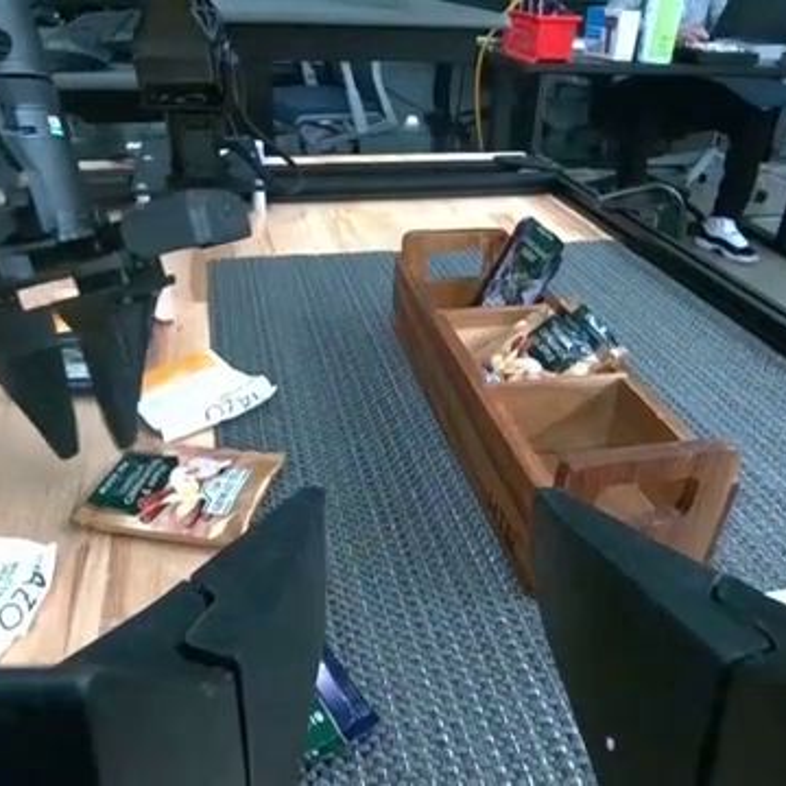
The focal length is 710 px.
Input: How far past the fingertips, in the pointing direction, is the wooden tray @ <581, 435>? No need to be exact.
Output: 22 cm
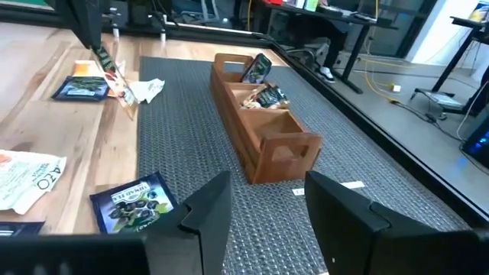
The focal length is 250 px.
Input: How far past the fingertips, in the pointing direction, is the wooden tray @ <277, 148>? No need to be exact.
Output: 15 cm
